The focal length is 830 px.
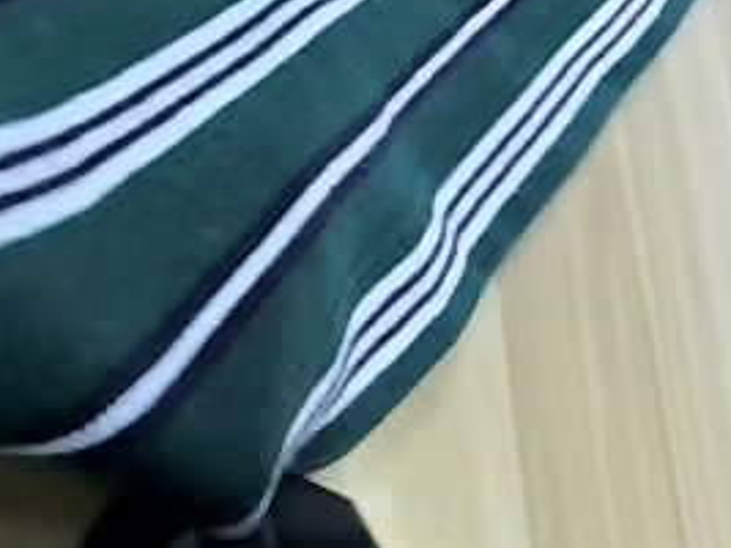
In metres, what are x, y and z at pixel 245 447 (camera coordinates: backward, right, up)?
(-0.084, -0.012, -0.018)

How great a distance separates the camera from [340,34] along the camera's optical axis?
13.2 cm

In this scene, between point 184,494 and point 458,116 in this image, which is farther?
point 458,116

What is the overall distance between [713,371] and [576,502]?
0.186 feet

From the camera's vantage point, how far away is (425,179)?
0.136m

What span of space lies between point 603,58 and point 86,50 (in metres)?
0.122

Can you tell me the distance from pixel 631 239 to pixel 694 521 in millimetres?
56

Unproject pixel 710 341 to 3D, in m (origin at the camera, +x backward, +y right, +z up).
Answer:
(-0.188, 0.071, -0.015)

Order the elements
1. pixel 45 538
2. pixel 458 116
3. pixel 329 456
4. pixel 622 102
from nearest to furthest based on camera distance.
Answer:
pixel 45 538, pixel 329 456, pixel 458 116, pixel 622 102

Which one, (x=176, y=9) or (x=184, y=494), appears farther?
(x=176, y=9)

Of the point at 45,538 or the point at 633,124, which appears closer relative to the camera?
the point at 45,538

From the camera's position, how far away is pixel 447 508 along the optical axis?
0.123 m

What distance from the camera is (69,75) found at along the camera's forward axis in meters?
0.092

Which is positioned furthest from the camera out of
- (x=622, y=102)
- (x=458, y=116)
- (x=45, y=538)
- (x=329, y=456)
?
(x=622, y=102)

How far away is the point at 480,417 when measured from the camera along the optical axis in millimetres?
134

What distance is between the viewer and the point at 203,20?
11.0cm

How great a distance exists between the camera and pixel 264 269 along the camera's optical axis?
0.322ft

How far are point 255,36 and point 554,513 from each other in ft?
0.287

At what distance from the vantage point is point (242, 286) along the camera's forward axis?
94 millimetres

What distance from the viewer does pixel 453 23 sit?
156 millimetres

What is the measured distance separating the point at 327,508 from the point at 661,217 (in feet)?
0.431

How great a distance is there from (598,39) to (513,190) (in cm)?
5.2

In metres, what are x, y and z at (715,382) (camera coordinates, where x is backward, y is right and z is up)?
(-0.183, 0.071, -0.023)
